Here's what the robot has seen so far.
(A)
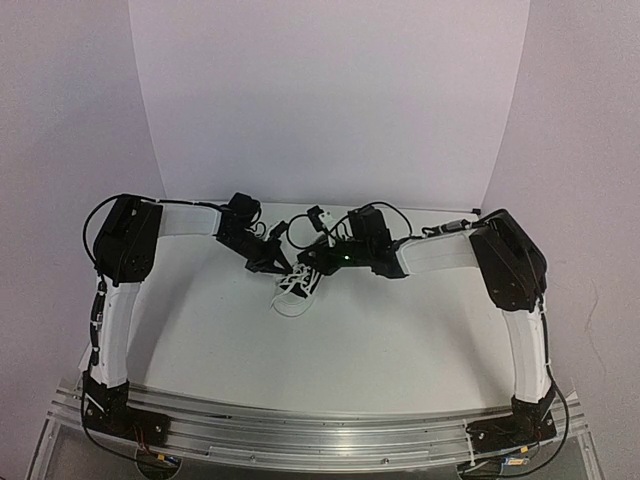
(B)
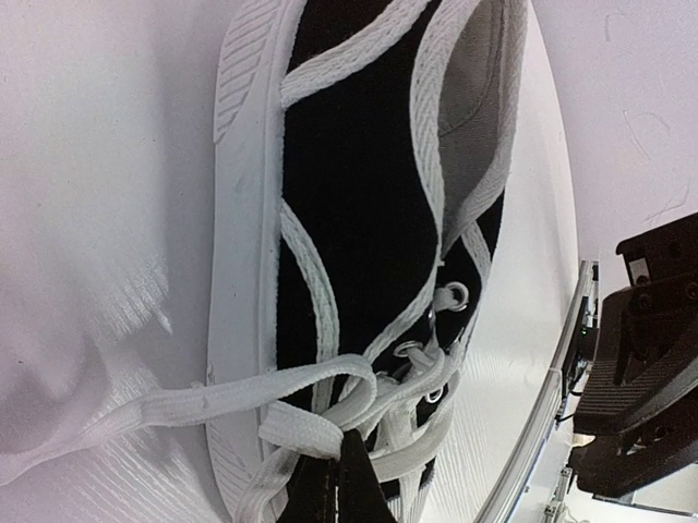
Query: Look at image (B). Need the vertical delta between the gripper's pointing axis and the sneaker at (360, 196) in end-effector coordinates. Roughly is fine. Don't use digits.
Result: up: sixty-four millimetres
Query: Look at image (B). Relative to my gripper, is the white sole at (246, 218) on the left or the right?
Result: left
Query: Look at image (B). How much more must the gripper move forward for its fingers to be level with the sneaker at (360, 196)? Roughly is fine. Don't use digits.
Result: nineteen millimetres
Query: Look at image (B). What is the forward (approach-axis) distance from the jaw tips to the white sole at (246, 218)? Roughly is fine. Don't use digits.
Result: twenty-five millimetres
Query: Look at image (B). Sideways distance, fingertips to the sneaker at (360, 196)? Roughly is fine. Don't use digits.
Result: right: five millimetres
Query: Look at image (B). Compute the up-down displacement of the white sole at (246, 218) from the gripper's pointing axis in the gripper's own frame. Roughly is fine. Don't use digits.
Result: up: fifty-seven millimetres
